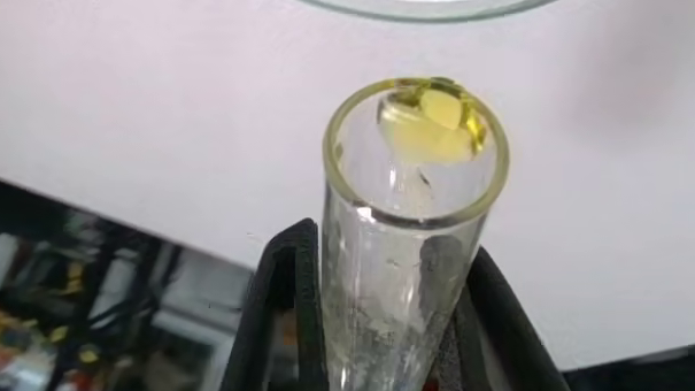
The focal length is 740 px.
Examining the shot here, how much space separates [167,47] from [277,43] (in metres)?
0.047

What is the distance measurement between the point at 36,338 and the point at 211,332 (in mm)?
797

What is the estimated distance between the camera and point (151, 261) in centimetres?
236.4

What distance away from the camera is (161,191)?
40.9 cm

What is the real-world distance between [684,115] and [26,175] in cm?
40.1

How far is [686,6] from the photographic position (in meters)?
0.164

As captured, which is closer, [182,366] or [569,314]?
[569,314]

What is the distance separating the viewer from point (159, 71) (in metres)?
0.275

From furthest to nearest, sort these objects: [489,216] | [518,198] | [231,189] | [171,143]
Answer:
1. [231,189]
2. [171,143]
3. [489,216]
4. [518,198]

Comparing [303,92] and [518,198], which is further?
[518,198]

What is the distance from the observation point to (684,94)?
0.190 m

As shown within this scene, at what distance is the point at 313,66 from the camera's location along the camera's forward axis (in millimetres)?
236

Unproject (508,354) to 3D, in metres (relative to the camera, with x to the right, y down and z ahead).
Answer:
(0.022, 0.022, 0.101)

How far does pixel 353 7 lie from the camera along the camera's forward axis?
0.132 meters

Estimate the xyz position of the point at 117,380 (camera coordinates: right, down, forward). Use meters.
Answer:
(-0.855, 0.684, 2.662)

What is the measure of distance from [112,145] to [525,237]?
204 millimetres

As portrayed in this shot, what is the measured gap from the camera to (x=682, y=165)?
218 mm

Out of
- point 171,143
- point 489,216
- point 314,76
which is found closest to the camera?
point 314,76

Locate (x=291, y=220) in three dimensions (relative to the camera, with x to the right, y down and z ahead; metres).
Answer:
(-0.029, 0.013, 0.383)

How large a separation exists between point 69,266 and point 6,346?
301 mm

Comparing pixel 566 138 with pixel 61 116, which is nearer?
pixel 566 138

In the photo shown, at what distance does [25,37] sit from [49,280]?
209.9 centimetres

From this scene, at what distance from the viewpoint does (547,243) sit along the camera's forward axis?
11.91 inches
